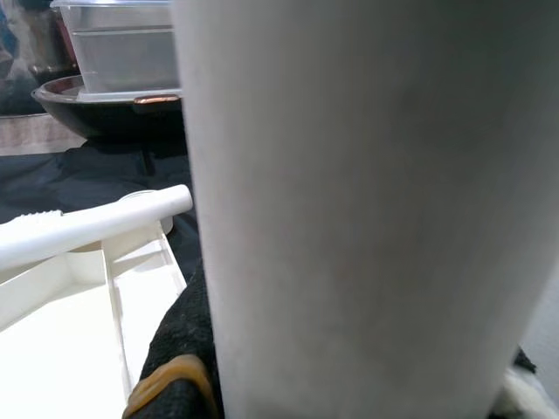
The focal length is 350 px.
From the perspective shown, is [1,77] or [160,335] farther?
[1,77]

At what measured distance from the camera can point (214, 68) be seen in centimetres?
5.0

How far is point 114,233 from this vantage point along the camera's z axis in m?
0.297

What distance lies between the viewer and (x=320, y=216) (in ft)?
0.168

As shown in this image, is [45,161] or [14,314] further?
[45,161]

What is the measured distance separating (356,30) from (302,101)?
11 millimetres

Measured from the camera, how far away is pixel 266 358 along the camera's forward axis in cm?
6.3

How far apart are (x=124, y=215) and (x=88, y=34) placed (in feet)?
1.184

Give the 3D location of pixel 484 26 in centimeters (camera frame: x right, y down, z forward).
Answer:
(2.3, -2.0, 3.9)

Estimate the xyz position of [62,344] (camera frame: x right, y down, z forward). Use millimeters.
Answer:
(-149, 96, 240)

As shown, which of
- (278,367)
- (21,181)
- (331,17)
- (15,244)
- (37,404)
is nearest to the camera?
(331,17)

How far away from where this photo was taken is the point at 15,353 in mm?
233

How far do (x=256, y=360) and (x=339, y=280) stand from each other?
24 mm

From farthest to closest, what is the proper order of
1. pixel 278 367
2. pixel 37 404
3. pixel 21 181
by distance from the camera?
pixel 21 181 → pixel 37 404 → pixel 278 367

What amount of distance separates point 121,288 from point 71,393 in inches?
3.08

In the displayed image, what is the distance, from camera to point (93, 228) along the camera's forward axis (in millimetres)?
289

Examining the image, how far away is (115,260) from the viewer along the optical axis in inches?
11.77

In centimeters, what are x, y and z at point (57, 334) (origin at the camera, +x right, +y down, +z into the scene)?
(-15.7, 9.1, 24.7)

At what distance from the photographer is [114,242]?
0.992 feet

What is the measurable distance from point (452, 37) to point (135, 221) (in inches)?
11.84

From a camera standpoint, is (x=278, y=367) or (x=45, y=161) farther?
(x=45, y=161)

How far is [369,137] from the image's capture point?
4.6 centimetres
